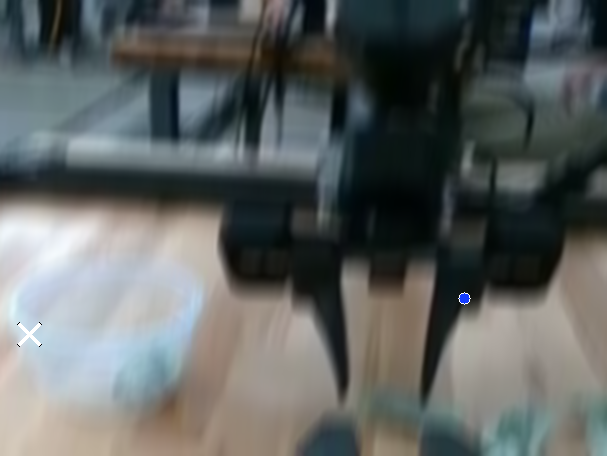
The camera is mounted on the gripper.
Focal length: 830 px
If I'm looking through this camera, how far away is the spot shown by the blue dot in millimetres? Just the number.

444

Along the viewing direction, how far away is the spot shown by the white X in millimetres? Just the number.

408

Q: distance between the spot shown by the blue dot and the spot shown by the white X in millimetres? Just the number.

225

